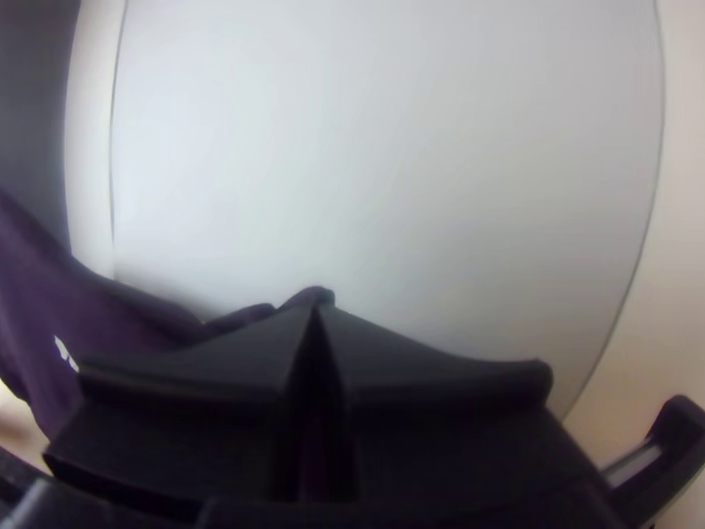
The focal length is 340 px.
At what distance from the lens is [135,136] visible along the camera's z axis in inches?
40.45

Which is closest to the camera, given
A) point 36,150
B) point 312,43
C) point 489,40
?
point 489,40

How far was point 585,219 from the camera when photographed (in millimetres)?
669

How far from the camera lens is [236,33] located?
2.571 feet

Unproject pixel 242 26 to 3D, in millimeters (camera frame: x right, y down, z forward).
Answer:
(-313, -695, 770)

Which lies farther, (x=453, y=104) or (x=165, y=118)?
(x=165, y=118)

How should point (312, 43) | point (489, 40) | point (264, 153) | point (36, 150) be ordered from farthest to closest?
point (36, 150) → point (264, 153) → point (312, 43) → point (489, 40)

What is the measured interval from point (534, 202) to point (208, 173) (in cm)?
92.8

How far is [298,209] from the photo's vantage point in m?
0.892

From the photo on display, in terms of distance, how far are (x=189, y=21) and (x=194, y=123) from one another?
15.17 inches

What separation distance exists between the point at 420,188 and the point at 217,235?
641mm

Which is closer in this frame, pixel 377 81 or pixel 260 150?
pixel 377 81

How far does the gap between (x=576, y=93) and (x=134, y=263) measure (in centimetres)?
163.9

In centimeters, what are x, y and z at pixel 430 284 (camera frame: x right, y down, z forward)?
(19.7, 5.3, 83.6)

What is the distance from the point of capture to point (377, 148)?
2.549ft

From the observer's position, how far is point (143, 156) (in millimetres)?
1039

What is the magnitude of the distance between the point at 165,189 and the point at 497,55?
1.114 m

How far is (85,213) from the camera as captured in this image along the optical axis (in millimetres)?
1302

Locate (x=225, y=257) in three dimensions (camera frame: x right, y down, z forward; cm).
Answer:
(-40.2, -1.8, 102.1)

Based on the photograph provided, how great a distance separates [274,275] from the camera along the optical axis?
97.6 cm

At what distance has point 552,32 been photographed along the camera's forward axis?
54.7 centimetres

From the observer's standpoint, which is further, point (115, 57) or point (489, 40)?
point (115, 57)

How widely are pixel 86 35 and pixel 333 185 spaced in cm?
157.4
